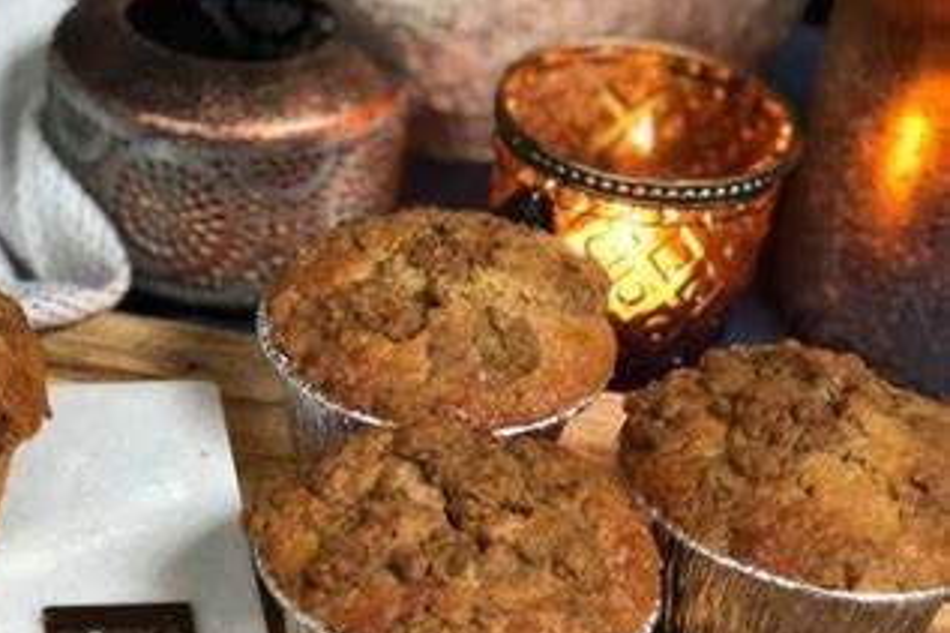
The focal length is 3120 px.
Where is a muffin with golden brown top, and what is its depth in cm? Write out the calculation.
Pixel: (463, 550)
Endpoints: (247, 517), (657, 580)
Apparent size = sqrt((657 - 247)**2 + (580 - 517)**2) = 415 px
Physical size ~ 7.8 cm
Depth = focal length * physical size / apparent size = 3120 * 7.8 / 415 = 58.6 cm
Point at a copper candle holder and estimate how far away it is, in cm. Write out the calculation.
Pixel: (645, 181)
Endpoints: (570, 46), (720, 325)
Apparent size = sqrt((720 - 570)**2 + (325 - 46)**2) = 317 px
Physical size ~ 7.4 cm
Depth = focal length * physical size / apparent size = 3120 * 7.4 / 317 = 72.8 cm
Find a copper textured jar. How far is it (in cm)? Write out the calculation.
Pixel: (220, 127)
Endpoints: (49, 58), (394, 196)
Apparent size = sqrt((394 - 49)**2 + (196 - 58)**2) = 372 px
Physical size ~ 8.8 cm
Depth = focal length * physical size / apparent size = 3120 * 8.8 / 372 = 73.8 cm
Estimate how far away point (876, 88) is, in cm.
72.5
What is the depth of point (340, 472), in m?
0.599
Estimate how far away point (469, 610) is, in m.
0.574
